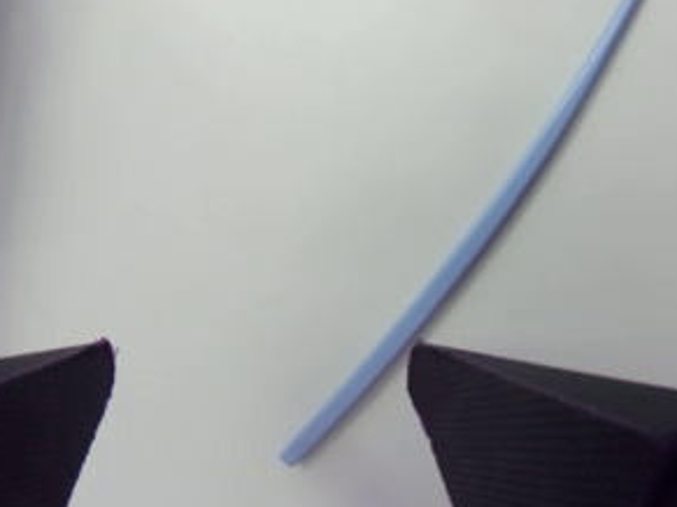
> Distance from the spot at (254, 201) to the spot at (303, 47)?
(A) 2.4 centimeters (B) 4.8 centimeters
B
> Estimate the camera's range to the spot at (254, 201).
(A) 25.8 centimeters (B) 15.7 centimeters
B
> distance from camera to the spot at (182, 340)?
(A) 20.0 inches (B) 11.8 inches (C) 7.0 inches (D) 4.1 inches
C
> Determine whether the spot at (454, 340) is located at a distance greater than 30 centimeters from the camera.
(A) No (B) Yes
A
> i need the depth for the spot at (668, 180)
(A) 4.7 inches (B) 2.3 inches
A
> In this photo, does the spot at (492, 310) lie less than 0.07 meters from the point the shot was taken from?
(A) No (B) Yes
A
